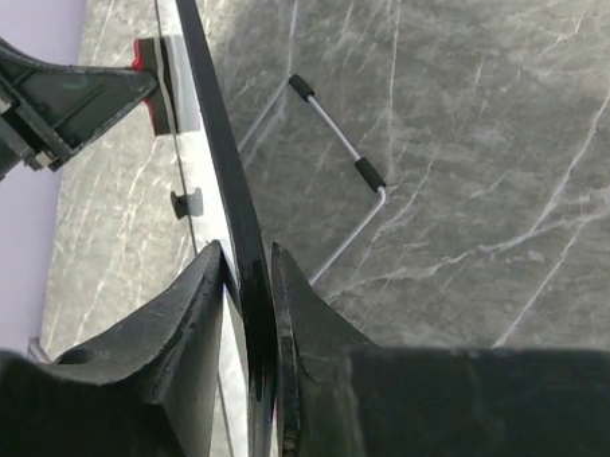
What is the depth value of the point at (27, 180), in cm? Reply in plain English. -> The point at (27, 180) sits about 78.3 cm away.
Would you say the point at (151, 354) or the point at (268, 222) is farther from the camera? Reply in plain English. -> My answer is the point at (268, 222).
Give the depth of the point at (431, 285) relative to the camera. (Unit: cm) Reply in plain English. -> 35.4 cm.
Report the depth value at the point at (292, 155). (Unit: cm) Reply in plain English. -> It's roughly 44.1 cm from the lens.
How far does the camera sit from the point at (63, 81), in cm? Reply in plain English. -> I'd say 35.0 cm.
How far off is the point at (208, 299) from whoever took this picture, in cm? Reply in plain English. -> Estimated at 10.7 cm.
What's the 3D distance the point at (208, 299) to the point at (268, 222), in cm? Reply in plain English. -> My estimate is 35.4 cm.
